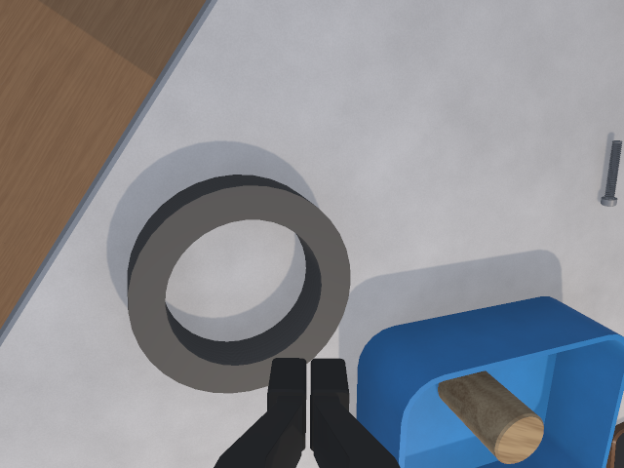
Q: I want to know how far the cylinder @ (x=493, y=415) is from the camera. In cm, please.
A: 28.8 centimetres.
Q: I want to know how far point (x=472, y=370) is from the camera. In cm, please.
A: 26.8 centimetres.
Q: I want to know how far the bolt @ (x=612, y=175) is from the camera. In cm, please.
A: 32.4 centimetres.
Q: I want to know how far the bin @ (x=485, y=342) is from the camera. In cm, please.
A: 29.1 centimetres.
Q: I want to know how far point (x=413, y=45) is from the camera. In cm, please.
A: 25.7 centimetres.
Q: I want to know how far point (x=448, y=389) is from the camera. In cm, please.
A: 32.2 centimetres.
